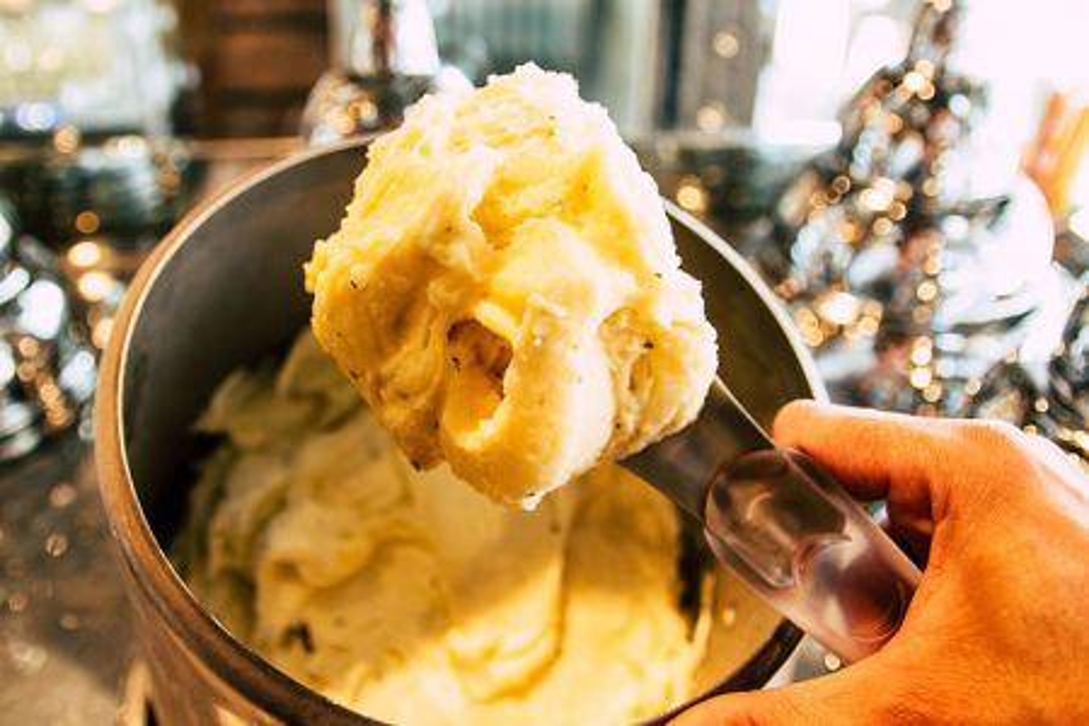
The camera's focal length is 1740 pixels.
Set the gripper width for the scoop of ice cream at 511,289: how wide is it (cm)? 8.2 centimeters
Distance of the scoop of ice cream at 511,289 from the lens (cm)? 34.4 centimeters
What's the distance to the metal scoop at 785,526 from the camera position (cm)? 36.9 centimeters
